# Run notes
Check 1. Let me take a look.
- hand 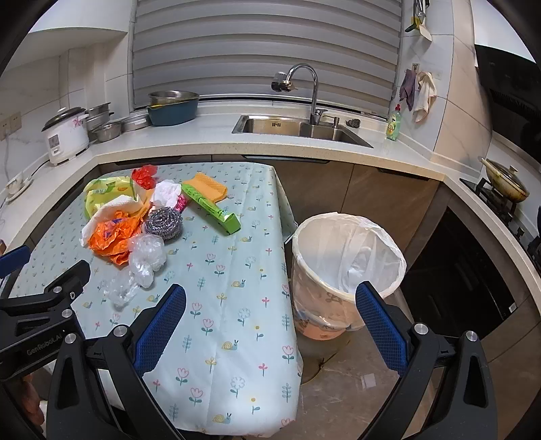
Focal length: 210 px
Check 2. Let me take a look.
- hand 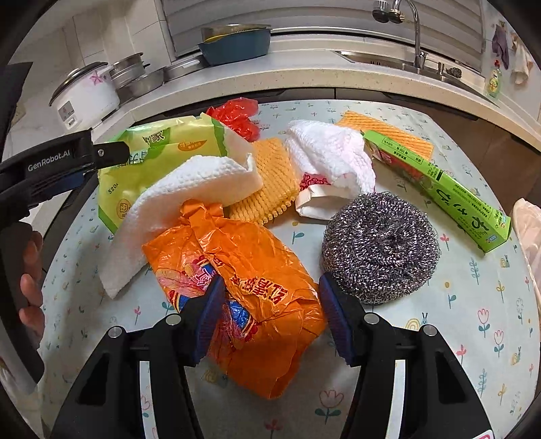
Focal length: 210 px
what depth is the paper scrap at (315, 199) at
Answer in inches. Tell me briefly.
Somewhere near 6.0 in.

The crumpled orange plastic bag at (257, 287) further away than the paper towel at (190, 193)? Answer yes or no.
No.

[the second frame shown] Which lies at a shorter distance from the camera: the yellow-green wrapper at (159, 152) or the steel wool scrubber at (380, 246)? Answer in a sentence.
The steel wool scrubber is nearer the lens.

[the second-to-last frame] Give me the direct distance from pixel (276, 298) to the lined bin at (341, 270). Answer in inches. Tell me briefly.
Roughly 13.0 in in a straight line.

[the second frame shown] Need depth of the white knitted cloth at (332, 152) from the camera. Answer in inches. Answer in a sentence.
That's 5.5 in.

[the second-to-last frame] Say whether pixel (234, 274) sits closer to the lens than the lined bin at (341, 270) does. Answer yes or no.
Yes.

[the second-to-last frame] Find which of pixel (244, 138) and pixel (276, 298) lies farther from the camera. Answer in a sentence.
Pixel (244, 138) is the more distant one.

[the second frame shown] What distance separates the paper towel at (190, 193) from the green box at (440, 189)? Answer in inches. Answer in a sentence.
I get 7.8 in.

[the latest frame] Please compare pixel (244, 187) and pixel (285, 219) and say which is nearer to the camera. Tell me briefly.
Going with pixel (244, 187).

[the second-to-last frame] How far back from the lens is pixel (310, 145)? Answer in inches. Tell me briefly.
25.6 in from the camera.

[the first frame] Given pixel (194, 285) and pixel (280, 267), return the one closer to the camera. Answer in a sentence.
Pixel (194, 285) is closer.

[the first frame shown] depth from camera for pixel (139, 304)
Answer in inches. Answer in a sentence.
It's roughly 10.0 in from the lens.

